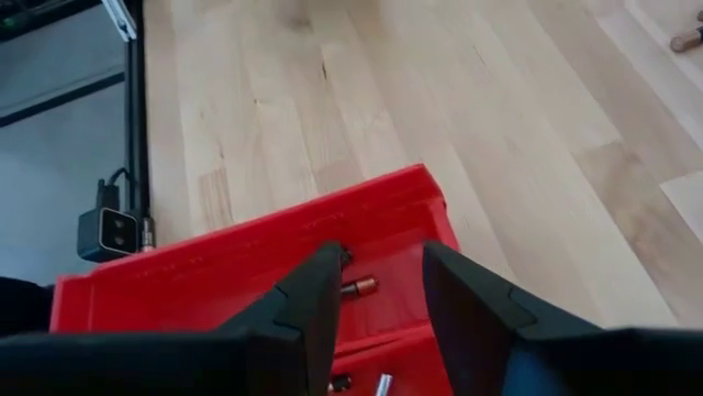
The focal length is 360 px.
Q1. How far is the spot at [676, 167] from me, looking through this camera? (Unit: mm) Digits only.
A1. 303

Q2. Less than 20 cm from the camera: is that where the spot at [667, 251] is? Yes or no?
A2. no

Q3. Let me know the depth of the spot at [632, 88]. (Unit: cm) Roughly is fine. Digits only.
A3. 34

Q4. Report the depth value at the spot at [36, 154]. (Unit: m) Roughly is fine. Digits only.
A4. 1.68

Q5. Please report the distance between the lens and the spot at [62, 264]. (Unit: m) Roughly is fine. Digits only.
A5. 1.42

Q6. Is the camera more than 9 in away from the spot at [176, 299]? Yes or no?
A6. yes

